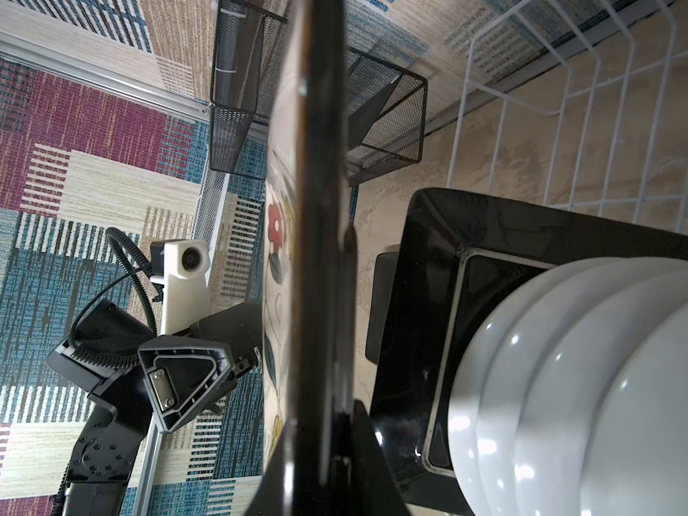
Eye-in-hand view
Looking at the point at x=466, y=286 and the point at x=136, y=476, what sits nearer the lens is the point at x=466, y=286.
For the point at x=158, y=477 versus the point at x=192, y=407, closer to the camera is the point at x=192, y=407.
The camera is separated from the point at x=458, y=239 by 194 mm.
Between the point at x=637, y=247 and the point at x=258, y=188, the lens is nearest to the point at x=637, y=247.
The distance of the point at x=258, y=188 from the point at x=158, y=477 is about 694 mm.
